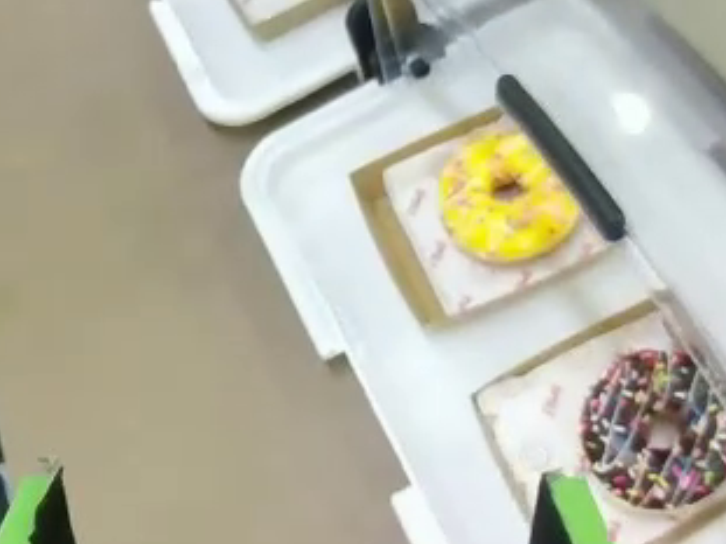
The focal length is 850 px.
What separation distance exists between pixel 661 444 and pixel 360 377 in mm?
185

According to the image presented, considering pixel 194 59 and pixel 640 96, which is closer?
pixel 640 96

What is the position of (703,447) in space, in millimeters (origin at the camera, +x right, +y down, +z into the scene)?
(189, 95, 438)

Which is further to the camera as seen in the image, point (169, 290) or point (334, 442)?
point (169, 290)

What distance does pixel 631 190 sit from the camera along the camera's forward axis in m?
0.357

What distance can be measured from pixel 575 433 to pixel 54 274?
404 millimetres

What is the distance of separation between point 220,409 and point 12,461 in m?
0.161

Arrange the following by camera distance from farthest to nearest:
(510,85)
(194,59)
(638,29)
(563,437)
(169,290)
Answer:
(194,59) > (169,290) > (563,437) > (638,29) > (510,85)

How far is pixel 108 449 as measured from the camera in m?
0.554

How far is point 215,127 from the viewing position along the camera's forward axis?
662 mm

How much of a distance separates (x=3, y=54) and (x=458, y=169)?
48.8 cm

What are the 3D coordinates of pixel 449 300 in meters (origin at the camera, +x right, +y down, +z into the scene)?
(0.056, 0.018, 0.546)

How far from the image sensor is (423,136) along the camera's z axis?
1.908ft

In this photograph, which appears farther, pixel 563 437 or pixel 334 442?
pixel 334 442

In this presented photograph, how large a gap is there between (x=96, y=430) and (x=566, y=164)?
375mm

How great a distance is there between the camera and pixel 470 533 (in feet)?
1.556

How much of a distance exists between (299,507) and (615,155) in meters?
0.286

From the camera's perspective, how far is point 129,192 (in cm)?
65.2

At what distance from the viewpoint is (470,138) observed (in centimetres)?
58.2

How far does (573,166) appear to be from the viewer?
35.0 centimetres

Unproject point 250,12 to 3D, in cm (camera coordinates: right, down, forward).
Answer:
(-9.3, -22.3, 70.4)

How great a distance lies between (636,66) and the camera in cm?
40.0

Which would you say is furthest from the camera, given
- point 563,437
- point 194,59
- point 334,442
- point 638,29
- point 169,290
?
point 194,59
